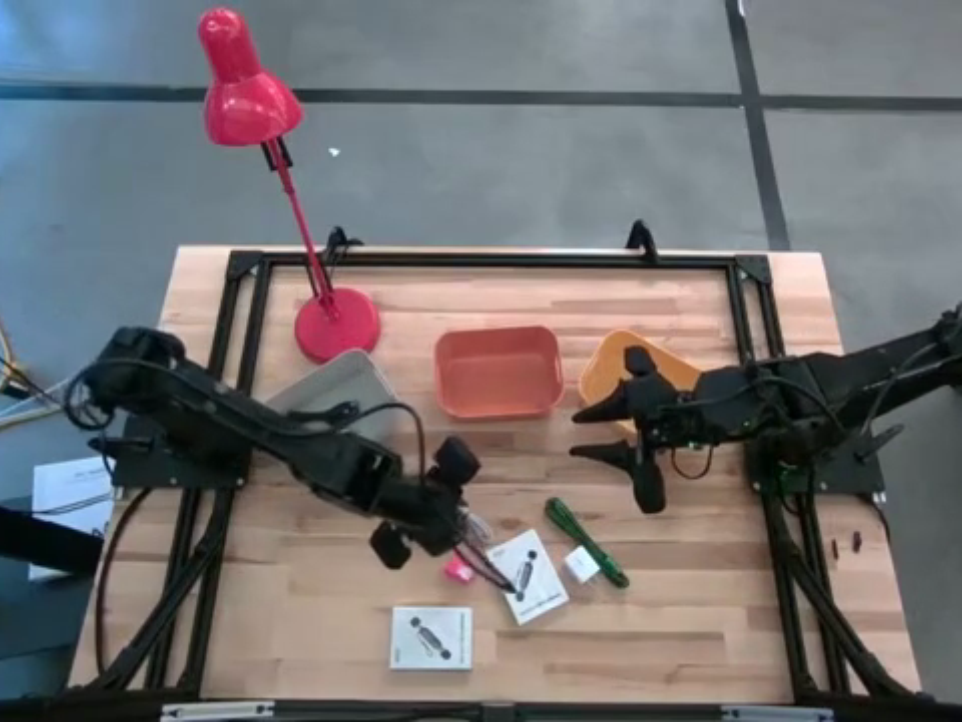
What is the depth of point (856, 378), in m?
0.660
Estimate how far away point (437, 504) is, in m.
0.718
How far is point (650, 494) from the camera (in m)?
0.656
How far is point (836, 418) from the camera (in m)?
0.867
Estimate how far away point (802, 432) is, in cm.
64.0
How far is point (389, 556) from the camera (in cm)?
84.0
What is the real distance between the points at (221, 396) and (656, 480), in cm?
45.9
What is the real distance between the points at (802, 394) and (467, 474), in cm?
40.5
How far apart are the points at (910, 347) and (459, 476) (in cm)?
53.1
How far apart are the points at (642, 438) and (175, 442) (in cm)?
62.7
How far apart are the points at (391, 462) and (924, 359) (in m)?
0.582
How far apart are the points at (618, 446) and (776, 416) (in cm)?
16.3
